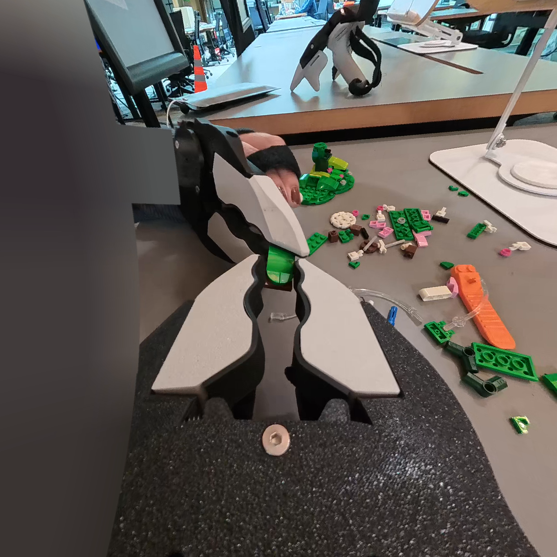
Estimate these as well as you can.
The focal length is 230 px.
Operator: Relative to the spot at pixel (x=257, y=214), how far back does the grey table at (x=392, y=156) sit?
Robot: It's 227mm deeper.
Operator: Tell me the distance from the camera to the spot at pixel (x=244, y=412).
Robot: Around 150mm.
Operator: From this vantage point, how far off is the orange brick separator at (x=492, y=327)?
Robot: 167mm or so.
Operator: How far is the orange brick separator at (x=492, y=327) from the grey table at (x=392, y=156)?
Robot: Straight line: 302mm.
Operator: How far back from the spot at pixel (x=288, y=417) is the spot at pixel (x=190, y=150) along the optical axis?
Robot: Depth difference is 25mm.
